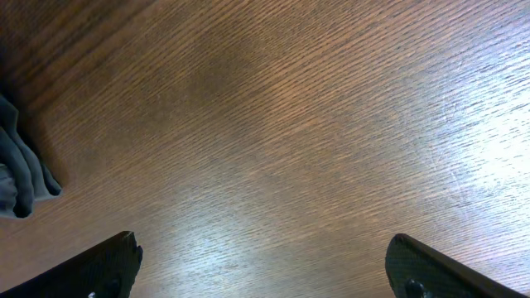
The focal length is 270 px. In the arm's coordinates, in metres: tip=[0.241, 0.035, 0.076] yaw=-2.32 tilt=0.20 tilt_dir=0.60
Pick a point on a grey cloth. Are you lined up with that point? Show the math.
Grey cloth: pixel (30, 185)
Where the gripper would land: (290, 150)
Gap right in the image ~ -0.217 m
Gap up in the image ~ -0.047 m
Image right, in the arm's axes = (cos(yaw), sin(yaw)) = (cos(-2.32), sin(-2.32)) = (-0.681, -0.732)
Image up, in the arm's axes = (-sin(yaw), cos(yaw)) = (0.732, -0.681)
Move = gap right * image right + gap up * image up = -0.217 * (-0.681, -0.732) + (-0.047) * (0.732, -0.681) = (0.113, 0.191) m
Target = tip + move = (0.241, 0.035) + (0.113, 0.191) = (0.354, 0.226) m
Distance to move = sqrt(0.113**2 + 0.191**2) = 0.222 m
Lined up (within 0.02 m)? 0.222 >= 0.02, so no
